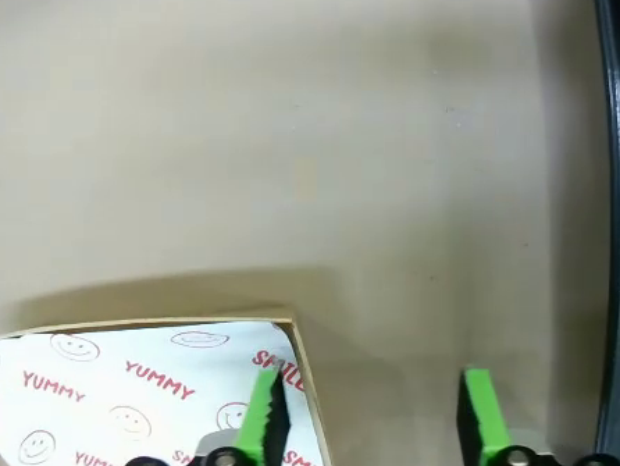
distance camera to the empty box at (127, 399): 17.3 centimeters
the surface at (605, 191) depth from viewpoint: 13.2 centimeters
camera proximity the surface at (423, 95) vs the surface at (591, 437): the surface at (423, 95)
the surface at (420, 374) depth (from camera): 15.7 centimeters
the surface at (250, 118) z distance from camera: 14.3 centimeters
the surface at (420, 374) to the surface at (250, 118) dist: 9.6 centimeters
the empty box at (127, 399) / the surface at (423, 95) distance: 14.7 centimeters
